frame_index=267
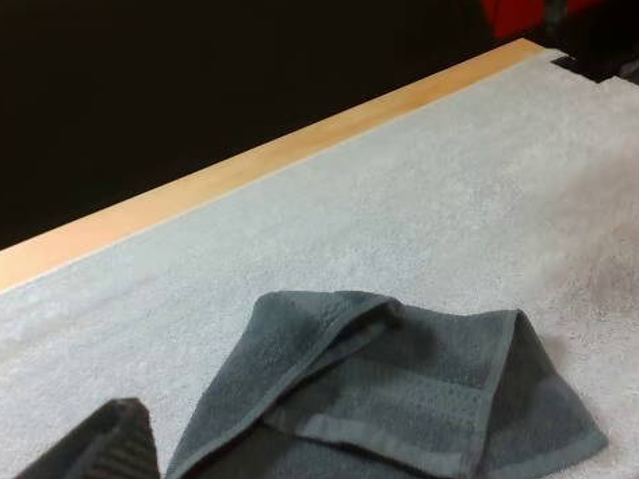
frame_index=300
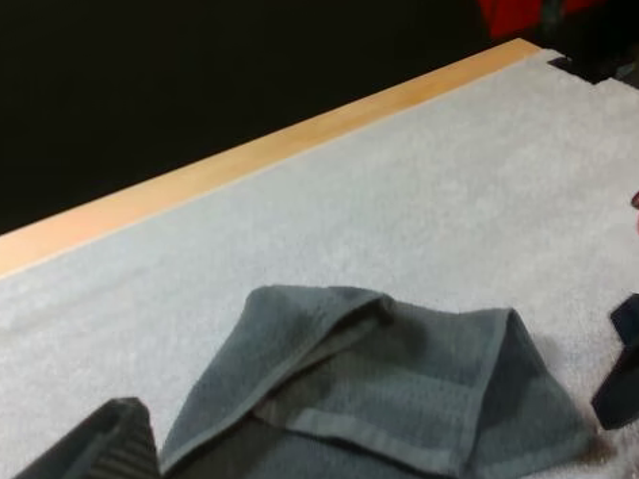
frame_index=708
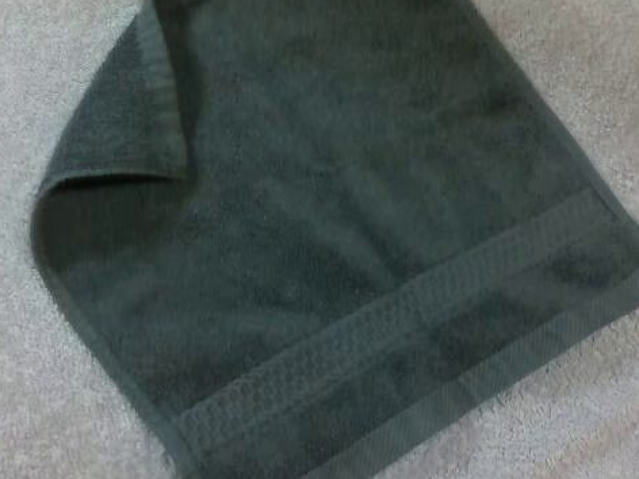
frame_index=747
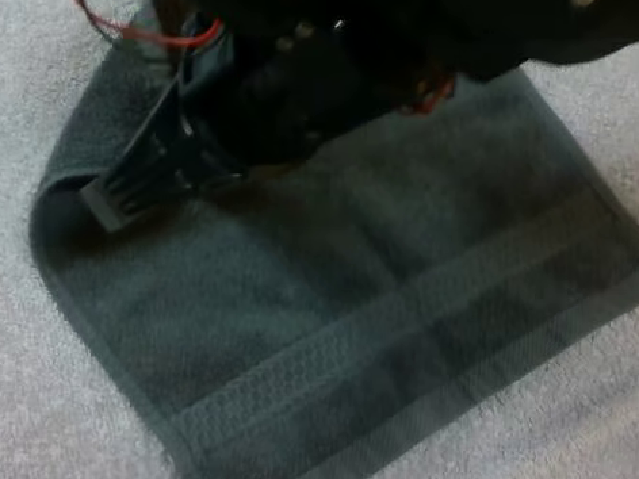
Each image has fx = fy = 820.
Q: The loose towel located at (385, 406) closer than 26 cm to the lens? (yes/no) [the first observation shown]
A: No
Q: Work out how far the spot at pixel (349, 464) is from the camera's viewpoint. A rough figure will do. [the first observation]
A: Roughly 41 cm.
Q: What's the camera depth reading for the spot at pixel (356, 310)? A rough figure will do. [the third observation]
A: I'd estimate 38 cm.
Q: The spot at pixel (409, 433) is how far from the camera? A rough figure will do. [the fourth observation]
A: 36 cm.
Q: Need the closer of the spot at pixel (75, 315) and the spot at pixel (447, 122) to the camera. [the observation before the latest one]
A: That would be the spot at pixel (75, 315).
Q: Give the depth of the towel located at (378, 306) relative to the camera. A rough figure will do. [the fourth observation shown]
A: Depth: 38 cm.
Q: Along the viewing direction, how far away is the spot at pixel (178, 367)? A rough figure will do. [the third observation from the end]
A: About 56 cm from the camera.
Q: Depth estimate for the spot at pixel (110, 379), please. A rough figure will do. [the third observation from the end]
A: Depth: 56 cm.
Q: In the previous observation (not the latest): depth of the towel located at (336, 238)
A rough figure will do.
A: 39 cm.
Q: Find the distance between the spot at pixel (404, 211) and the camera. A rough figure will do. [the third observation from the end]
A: About 67 cm.
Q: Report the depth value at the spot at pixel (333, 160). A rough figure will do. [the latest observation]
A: Somewhere near 40 cm.
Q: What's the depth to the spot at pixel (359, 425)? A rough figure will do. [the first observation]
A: That's 41 cm.
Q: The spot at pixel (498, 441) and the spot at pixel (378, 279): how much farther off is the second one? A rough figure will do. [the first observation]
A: Roughly 18 cm.
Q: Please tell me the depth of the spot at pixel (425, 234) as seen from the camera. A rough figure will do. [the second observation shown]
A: Depth: 64 cm.
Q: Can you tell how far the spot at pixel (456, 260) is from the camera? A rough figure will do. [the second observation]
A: Close to 61 cm.
